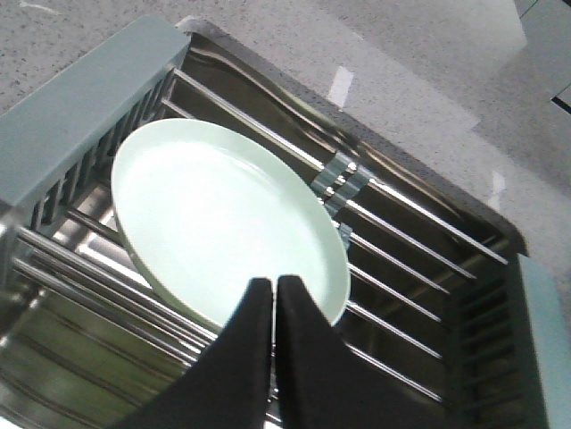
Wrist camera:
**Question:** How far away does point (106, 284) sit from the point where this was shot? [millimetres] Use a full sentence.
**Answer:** The depth of point (106, 284) is 232 millimetres.

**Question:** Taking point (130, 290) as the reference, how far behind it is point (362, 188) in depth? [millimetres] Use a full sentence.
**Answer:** The camera's distance to point (362, 188) is greater than its distance to point (130, 290) by 145 millimetres.

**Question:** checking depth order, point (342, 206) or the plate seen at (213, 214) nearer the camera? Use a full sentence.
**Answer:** When point (342, 206) and the plate seen at (213, 214) are compared by distance to the camera, the closer is the plate seen at (213, 214).

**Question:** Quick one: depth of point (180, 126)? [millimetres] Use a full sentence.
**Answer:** Point (180, 126) appears at a camera distance of 321 millimetres.

